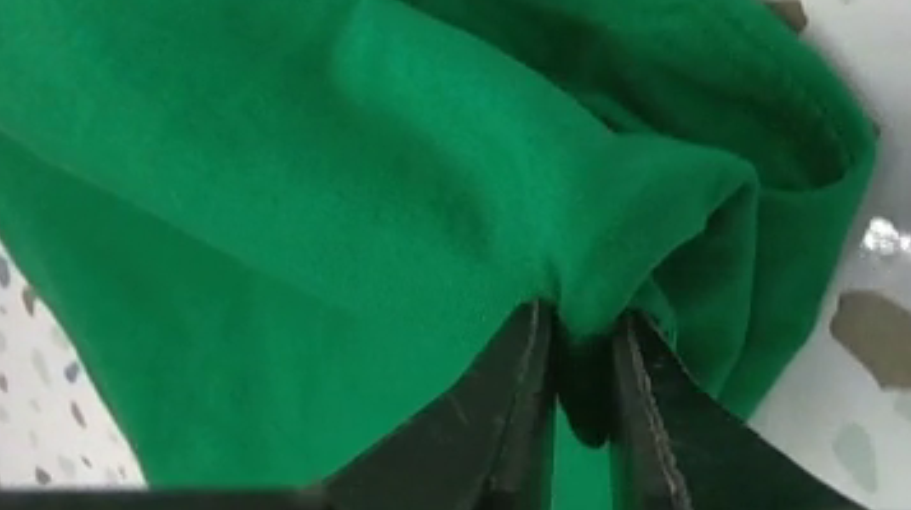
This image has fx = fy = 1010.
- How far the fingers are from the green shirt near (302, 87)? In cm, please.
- Roughly 6.4 cm
